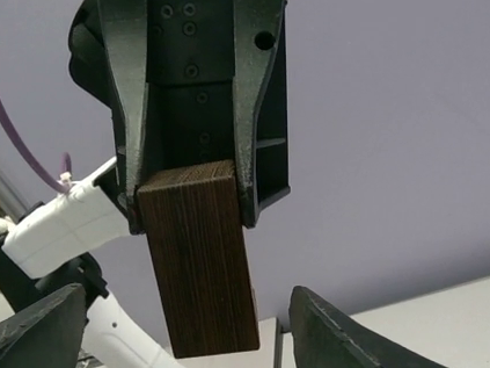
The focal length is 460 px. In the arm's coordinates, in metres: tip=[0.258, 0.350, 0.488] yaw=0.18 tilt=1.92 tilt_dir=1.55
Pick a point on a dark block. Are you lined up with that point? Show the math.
Dark block: pixel (198, 258)
Where the gripper would land if it went straight down: (186, 294)
Offset right in the image ≈ 0.010 m
Offset up in the image ≈ -0.001 m
Image right, in the arm's axes = (cos(yaw), sin(yaw)) = (cos(0.18), sin(0.18)) = (0.984, 0.179)
Image up, in the arm's axes = (-sin(yaw), cos(yaw)) = (-0.179, 0.984)
Move = offset right × image right + offset up × image up = 0.010 × (0.984, 0.179) + (-0.001) × (-0.179, 0.984) = (0.010, 0.001) m
New position = tip + move = (0.258, 0.350) + (0.010, 0.001) = (0.268, 0.351) m
Length of the move = √(0.010² + 0.001²) = 0.010 m
Lined up (within 0.02 m)? 0.010 < 0.02, so yes
